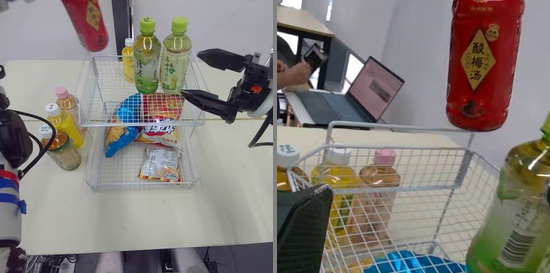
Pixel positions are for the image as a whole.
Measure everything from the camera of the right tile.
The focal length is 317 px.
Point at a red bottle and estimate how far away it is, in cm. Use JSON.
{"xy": [485, 54], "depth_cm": 21.2}
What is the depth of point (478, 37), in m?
0.208
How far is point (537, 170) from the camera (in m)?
0.211
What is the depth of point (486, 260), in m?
0.247
